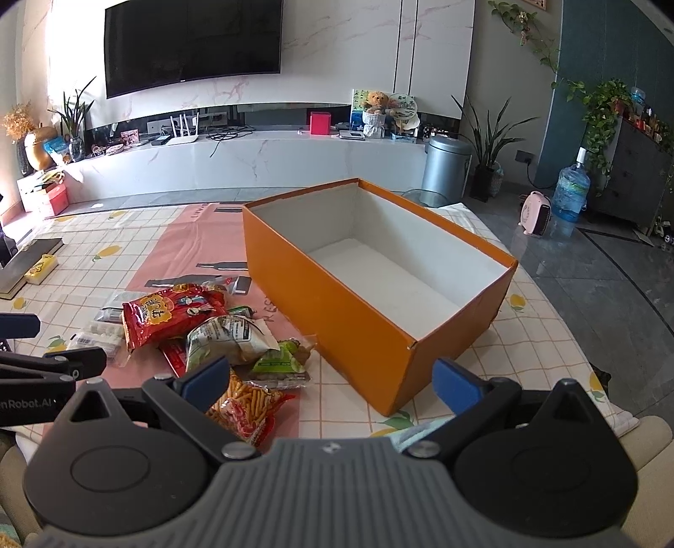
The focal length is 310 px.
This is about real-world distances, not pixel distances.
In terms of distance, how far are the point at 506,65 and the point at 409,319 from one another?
7.102 feet

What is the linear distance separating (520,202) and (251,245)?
7.219 feet

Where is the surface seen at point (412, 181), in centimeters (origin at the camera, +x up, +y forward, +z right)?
(61.4, 180.7, 47.9)

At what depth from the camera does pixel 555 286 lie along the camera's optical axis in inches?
47.28

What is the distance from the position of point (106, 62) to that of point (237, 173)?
1282 millimetres

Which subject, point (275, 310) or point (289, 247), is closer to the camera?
point (289, 247)

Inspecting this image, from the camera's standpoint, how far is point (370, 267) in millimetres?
502

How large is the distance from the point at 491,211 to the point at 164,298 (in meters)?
1.915

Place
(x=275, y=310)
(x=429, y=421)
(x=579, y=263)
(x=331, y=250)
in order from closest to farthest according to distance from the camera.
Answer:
1. (x=429, y=421)
2. (x=275, y=310)
3. (x=331, y=250)
4. (x=579, y=263)

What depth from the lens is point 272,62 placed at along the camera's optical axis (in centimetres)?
145.4

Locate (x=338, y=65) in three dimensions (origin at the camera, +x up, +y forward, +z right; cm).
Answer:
(130.0, 156.1, 3.5)

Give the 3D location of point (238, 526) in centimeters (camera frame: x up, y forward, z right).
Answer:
(-3.6, 3.5, -1.4)

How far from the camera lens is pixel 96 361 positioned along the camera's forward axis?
0.485 ft

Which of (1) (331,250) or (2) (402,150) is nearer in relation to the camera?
(1) (331,250)

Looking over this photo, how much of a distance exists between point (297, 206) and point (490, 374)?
350 mm

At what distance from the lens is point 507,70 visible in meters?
1.534

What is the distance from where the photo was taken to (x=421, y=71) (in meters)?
1.585

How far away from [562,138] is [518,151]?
44.2 centimetres

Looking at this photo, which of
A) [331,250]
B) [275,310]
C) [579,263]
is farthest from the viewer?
[579,263]

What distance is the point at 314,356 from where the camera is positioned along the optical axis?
0.355m

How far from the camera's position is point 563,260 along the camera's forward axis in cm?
139.7

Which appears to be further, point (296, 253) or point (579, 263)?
point (579, 263)

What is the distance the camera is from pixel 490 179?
5.953ft
